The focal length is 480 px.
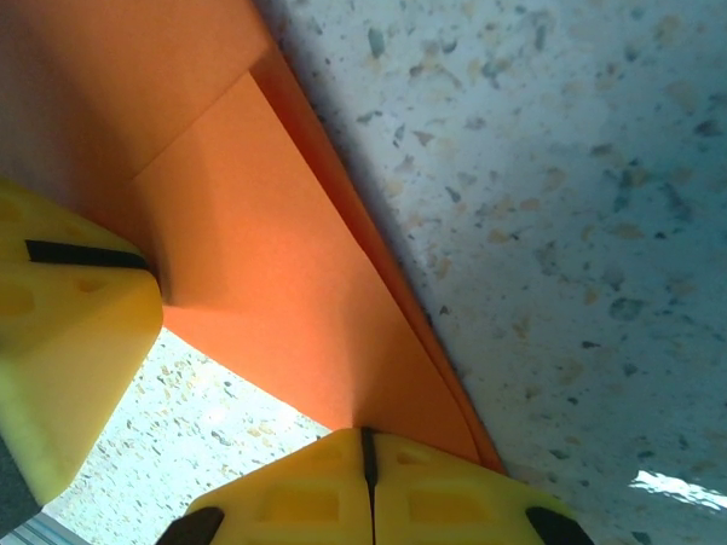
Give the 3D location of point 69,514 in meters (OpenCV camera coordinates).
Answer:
(-0.145, 0.119, 0.230)

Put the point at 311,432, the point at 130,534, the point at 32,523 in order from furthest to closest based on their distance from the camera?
the point at 32,523 > the point at 130,534 > the point at 311,432

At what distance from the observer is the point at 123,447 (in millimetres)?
156

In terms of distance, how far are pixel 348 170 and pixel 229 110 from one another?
0.069ft

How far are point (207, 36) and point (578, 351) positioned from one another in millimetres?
67

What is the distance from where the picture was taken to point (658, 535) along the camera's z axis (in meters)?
0.069

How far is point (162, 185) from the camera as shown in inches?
3.42

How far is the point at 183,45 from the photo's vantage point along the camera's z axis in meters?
0.070

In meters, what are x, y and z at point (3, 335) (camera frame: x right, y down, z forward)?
(-0.050, 0.009, 0.066)

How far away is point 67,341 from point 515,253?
2.66 inches

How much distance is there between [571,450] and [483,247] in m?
0.035

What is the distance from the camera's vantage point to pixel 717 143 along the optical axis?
46 mm

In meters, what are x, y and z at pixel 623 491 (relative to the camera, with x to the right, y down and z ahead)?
(0.039, 0.033, 0.069)

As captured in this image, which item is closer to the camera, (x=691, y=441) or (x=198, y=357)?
(x=691, y=441)

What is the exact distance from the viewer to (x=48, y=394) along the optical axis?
2.79 inches

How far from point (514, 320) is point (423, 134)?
28mm

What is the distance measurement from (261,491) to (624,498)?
0.176 feet

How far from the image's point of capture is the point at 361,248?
0.233 ft

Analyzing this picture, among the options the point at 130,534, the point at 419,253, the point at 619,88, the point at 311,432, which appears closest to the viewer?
the point at 619,88

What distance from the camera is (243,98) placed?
0.227ft

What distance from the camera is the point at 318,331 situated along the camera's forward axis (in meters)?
0.083

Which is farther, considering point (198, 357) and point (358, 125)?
point (198, 357)

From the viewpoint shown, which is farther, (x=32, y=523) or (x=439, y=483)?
(x=32, y=523)
